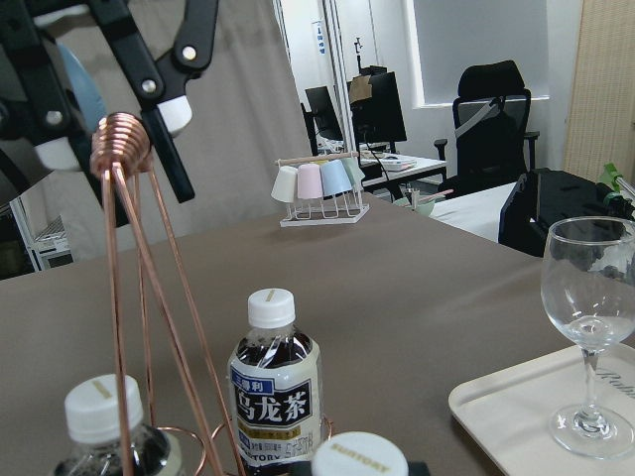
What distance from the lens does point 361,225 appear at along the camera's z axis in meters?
1.17

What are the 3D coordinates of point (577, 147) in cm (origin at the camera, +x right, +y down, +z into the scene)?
(145.3, -50.1, 256.7)

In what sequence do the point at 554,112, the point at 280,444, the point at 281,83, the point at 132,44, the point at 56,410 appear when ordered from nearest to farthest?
the point at 132,44
the point at 280,444
the point at 56,410
the point at 281,83
the point at 554,112

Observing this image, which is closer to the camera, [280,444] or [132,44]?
[132,44]

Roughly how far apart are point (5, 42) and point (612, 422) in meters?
0.52

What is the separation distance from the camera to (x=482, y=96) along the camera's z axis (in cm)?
314.0

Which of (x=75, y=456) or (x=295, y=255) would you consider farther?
(x=295, y=255)

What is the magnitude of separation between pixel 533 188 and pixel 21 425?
3.242ft

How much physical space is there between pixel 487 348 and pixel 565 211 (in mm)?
447

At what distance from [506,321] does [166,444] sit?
50.2 cm

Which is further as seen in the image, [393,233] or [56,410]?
[393,233]

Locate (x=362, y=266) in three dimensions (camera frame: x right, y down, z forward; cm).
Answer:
(8.6, 5.8, 90.1)

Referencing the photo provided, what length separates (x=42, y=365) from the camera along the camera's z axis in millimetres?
738

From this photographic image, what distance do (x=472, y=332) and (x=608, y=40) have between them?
2.40 m

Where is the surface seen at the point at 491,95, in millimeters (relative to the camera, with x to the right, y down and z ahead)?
(1169, -954, 3103)

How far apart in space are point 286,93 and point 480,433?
171.1cm

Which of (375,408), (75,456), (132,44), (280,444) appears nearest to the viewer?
(132,44)

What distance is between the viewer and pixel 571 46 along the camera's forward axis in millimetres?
2670

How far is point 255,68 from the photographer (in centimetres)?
188.1

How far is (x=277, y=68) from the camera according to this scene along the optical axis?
190.3cm

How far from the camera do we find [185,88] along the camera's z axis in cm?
17.4

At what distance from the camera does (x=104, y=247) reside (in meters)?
1.79

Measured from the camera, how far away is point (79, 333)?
2.725 ft
